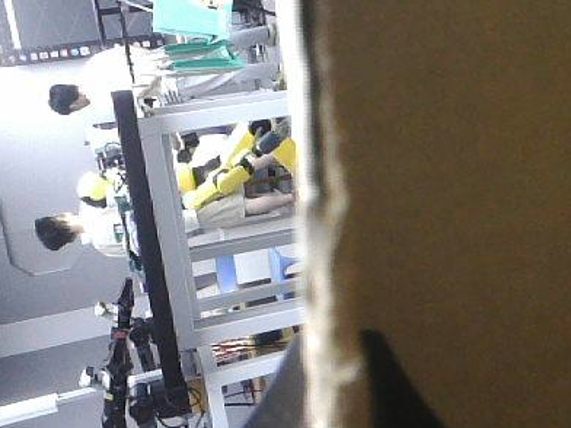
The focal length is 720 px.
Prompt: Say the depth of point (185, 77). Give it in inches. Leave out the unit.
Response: 131

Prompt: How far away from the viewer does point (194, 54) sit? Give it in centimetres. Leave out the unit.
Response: 331

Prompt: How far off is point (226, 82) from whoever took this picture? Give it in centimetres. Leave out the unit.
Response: 352

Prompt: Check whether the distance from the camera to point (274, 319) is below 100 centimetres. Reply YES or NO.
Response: NO

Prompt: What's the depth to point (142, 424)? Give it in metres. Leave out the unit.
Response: 1.96

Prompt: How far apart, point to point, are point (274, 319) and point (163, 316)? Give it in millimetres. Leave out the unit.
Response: 297

